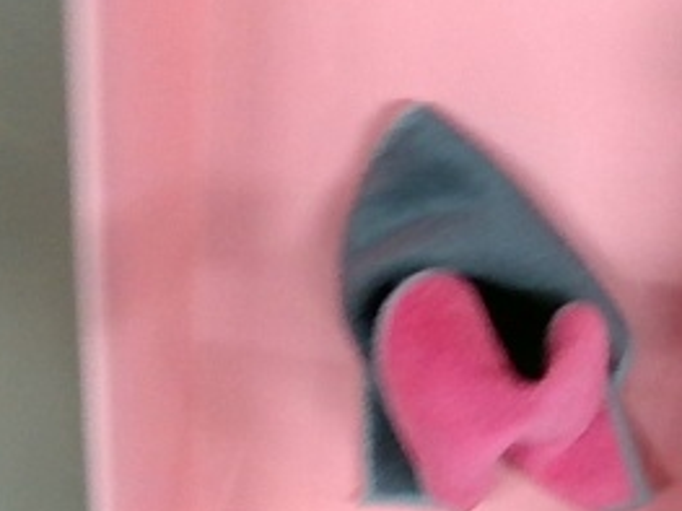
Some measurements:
Quick one: depth of pixel (x=636, y=27)? Report lengths in centimetres. Leave out the unit.
35.0
Are the camera and the bin at (x=133, y=263) separated by more than 20 centimetres?
yes
Judge whether the cloth at (x=486, y=367) lies more than 22 centimetres away from the camera.
yes
Where along the depth axis is pixel (x=200, y=167), counting from the camera? Report lengths in centimetres. Leave out the unit.
38.8
Between pixel (x=413, y=304) and pixel (x=237, y=258), which is at greater depth?
pixel (x=237, y=258)
